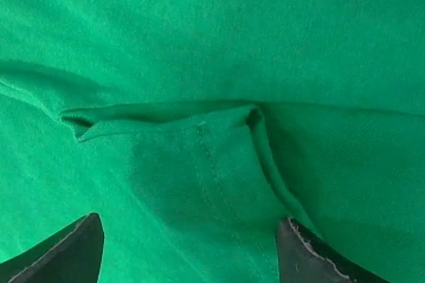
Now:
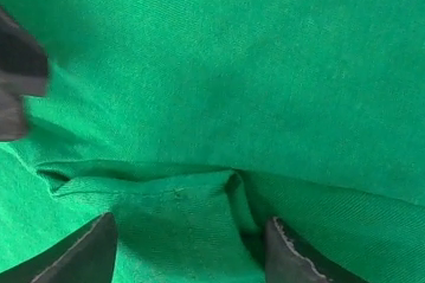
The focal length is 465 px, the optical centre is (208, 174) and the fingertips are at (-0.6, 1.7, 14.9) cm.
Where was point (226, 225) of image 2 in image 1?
[248, 158]
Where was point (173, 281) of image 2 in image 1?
[195, 218]
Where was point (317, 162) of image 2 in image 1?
[339, 86]
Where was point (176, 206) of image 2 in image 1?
[199, 141]
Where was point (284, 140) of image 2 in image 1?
[305, 66]
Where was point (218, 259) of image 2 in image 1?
[240, 194]
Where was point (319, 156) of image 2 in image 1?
[340, 80]
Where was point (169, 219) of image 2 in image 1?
[191, 156]
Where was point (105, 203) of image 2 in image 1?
[129, 142]
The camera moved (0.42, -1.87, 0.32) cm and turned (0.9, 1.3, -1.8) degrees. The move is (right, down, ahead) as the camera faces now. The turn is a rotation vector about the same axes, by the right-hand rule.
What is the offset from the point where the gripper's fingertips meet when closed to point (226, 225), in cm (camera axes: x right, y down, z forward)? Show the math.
In image 1: (248, 158)
Lens distortion: small
With the camera's turn undone = (248, 158) rotated by (-0.9, -1.3, 1.8) degrees = (238, 166)
Shift in y = 166 − 225 = -59 px
Pixels from centre = 166 − 174 = -8 px
Depth = (focal length × move down − pixels from centre × move ahead) / shift = (465 × (-1.87) − (-8) × 0.32) / (-59) = (-869.55 − (-2.56)) / (-59) = -866.99 / (-59) = 14.7 cm
Right of the camera = (x − centre x) × depth / focal length = (226 − 208) × 14.7 / 465 = 0.6 cm
Down from the camera = (y − centre y) × depth / focal length = (225 − 174) × 14.7 / 465 = 1.6 cm
Offset = (right, down, depth) − fingertips = (0.6, 1.6, 14.7) − (-0.6, 1.7, 14.9) = (1.2, -0.1, -0.2) cm
Between the fingers? yes
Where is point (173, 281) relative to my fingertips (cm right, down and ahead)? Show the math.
In image 1: (195, 218)
Lens distortion: small
With the camera's turn undone = (195, 218) rotated by (-0.9, -1.3, 1.8) degrees = (183, 225)
Shift in y = 225 − 281 = -56 px
Pixels from centre = 225 − 174 = 51 px
Depth = (focal length × move down − pixels from centre × move ahead) / shift = (465 × (-1.87) − 51 × 0.32) / (-56) = (-869.55 − 16.32) / (-56) = -885.87 / (-56) = 15.8 cm
Right of the camera = (x − centre x) × depth / focal length = (173 − 208) × 15.8 / 465 = -1.2 cm
Down from the camera = (y − centre y) × depth / focal length = (281 − 174) × 15.8 / 465 = 3.6 cm
Offset = (right, down, depth) − fingertips = (-1.2, 3.6, 15.8) − (-0.6, 1.7, 14.9) = (-0.6, 1.9, 0.9) cm
Between the fingers? no
